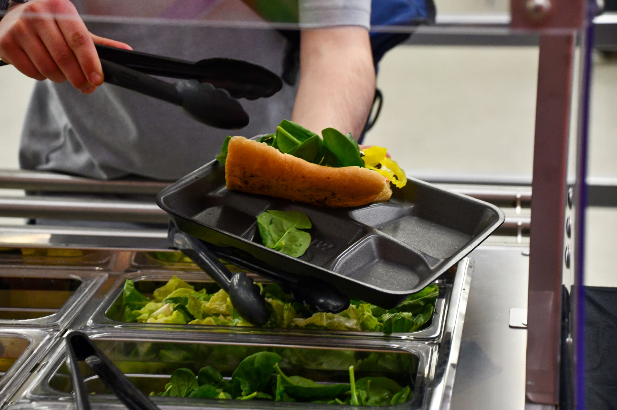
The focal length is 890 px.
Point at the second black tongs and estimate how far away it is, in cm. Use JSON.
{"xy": [196, 83], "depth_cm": 63.1}
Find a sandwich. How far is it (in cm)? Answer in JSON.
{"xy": [311, 168], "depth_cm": 69.6}
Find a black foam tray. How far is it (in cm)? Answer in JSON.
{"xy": [342, 234], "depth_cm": 69.0}
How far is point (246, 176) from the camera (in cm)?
70.9
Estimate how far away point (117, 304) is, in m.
0.766
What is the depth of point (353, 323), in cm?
71.7
